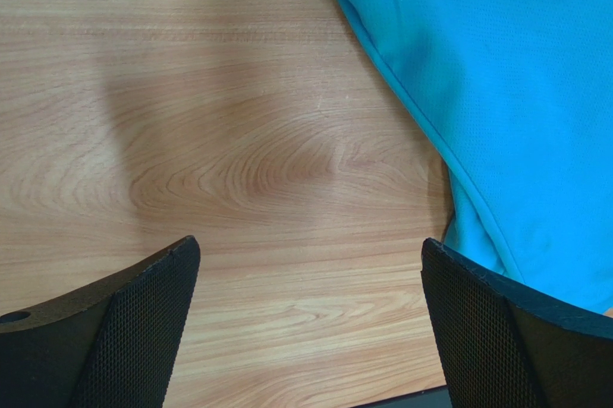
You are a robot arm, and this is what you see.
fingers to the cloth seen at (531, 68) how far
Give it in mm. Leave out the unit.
146
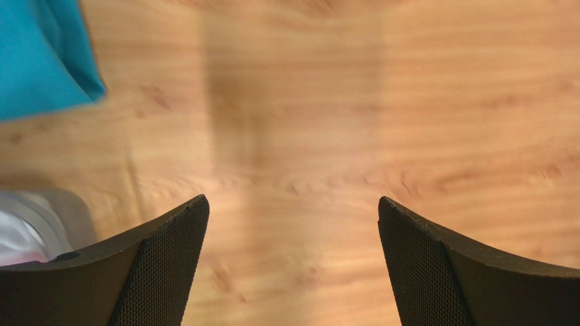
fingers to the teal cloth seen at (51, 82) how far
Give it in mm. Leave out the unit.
193
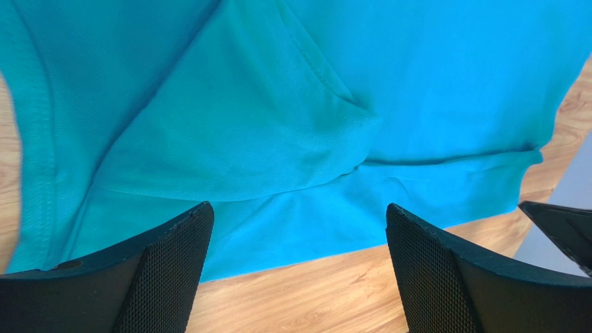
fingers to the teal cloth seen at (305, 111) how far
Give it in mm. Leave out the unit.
89
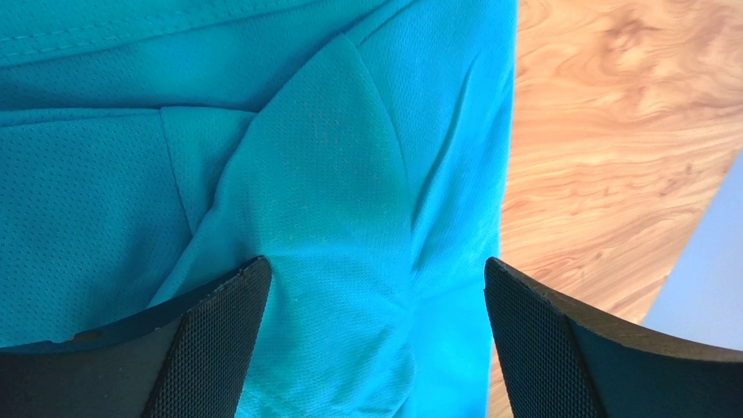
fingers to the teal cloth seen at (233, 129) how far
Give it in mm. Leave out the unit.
70
